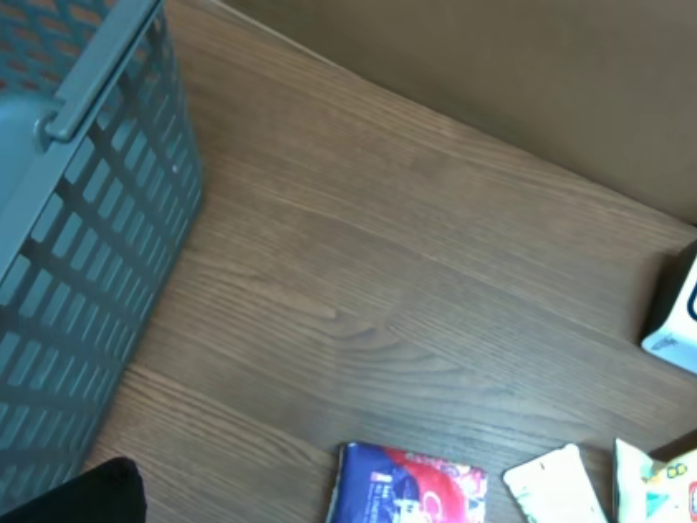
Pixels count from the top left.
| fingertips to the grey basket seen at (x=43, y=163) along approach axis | 185 millimeters |
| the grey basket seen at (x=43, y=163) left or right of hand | Left |
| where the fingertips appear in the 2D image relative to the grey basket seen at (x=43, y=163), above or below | Below |
